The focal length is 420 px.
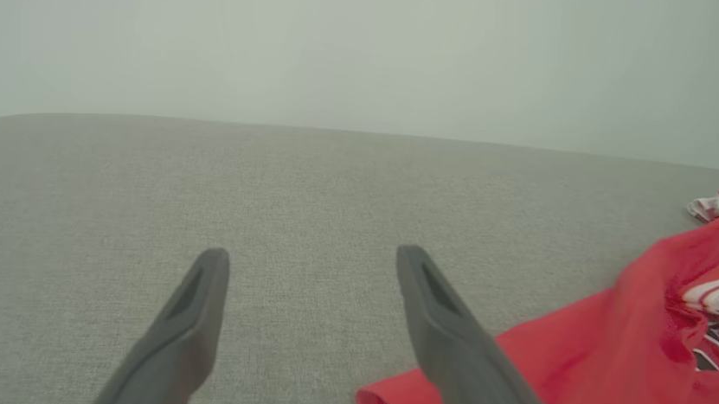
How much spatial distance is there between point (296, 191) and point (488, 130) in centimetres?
47.6

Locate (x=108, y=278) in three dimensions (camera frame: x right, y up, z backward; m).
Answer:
(-0.147, -0.045, -0.233)

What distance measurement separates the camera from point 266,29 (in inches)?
23.46

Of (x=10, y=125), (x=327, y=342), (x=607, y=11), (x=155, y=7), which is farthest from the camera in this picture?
(x=607, y=11)

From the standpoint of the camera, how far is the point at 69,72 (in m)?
0.583

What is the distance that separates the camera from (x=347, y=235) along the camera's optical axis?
1.002 feet

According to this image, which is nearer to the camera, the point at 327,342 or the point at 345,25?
the point at 327,342

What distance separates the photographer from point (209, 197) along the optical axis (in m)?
0.319

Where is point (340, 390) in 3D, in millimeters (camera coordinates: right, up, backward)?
(-9, -94, -205)

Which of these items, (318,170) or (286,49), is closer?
(318,170)

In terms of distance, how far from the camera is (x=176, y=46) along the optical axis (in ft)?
1.930

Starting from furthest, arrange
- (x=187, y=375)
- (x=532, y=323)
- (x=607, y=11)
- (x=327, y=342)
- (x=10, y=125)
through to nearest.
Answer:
(x=607, y=11) → (x=10, y=125) → (x=532, y=323) → (x=327, y=342) → (x=187, y=375)

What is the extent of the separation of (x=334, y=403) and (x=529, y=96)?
0.635 meters

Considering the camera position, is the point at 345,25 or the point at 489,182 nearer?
the point at 489,182

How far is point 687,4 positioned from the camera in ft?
2.172

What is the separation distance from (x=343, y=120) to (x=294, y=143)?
0.264 metres

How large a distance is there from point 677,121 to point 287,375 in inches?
32.82

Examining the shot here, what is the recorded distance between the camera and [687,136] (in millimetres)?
780

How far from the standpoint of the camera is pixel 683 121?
30.07 inches

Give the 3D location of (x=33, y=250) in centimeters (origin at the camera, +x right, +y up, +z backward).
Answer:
(-20.3, -3.0, -24.2)

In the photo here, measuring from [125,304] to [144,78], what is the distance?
0.487 metres

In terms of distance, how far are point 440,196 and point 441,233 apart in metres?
0.056

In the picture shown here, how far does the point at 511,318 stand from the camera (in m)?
0.266
